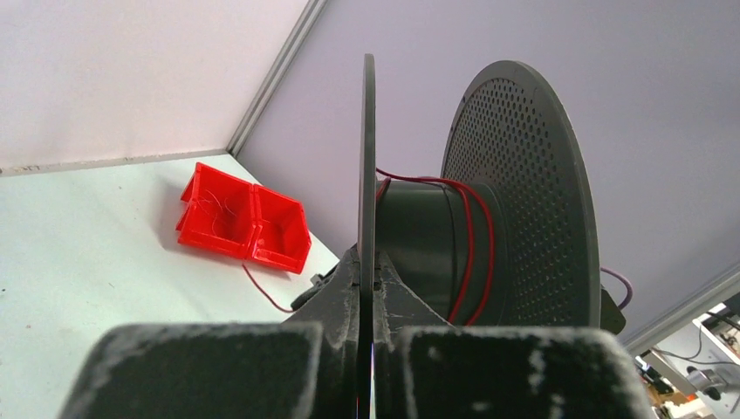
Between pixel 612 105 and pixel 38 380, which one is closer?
pixel 38 380

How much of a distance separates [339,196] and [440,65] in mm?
397

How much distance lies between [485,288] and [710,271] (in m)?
0.84

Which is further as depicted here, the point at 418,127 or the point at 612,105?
the point at 418,127

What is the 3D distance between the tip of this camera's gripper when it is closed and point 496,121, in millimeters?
83

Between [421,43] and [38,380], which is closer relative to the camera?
[38,380]

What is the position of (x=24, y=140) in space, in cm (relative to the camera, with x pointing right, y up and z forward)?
(-53.7, 10.6, 57.4)

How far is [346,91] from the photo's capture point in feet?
3.00

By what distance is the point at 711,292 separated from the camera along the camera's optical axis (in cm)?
72.9

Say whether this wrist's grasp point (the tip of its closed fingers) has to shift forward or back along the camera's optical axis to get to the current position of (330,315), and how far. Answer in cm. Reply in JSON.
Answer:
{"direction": "back", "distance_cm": 6.6}

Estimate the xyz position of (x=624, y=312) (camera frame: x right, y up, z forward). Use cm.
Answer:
(54.2, -22.2, 80.1)

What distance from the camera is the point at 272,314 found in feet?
2.22

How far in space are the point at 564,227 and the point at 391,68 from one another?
819 mm

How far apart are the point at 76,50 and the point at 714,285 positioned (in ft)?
3.86

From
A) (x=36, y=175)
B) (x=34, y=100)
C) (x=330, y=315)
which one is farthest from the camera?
(x=36, y=175)

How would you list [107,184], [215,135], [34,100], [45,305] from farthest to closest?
[215,135], [107,184], [34,100], [45,305]

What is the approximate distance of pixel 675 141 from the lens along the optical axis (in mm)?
708

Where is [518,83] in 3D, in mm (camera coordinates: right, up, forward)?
(58, 50, 148)

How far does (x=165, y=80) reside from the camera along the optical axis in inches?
27.89

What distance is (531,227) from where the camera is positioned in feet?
0.45

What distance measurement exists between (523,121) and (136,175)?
2.564 feet

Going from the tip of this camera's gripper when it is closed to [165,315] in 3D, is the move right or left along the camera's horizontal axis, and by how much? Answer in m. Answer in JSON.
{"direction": "left", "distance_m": 0.305}

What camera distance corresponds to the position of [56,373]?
1.378 ft

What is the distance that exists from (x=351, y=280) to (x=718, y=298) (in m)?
0.94

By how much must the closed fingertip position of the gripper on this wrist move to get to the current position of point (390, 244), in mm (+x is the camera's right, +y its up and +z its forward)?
(9, 4, 12)

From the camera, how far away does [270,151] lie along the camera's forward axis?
1.02 metres

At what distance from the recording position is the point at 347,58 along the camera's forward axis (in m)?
0.90
